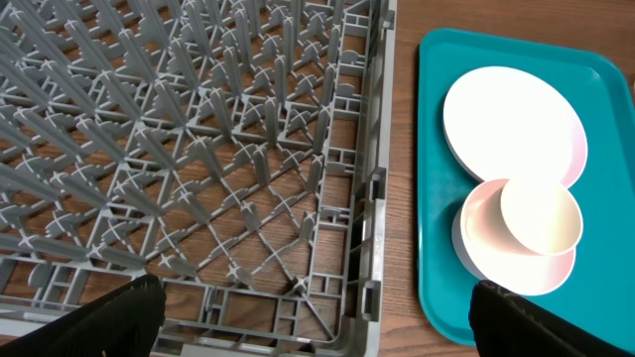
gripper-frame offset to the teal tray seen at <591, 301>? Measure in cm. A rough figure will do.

Right by 30 cm, then down by 21 cm, then forward by 19 cm

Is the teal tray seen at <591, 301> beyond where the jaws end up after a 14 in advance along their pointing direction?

No

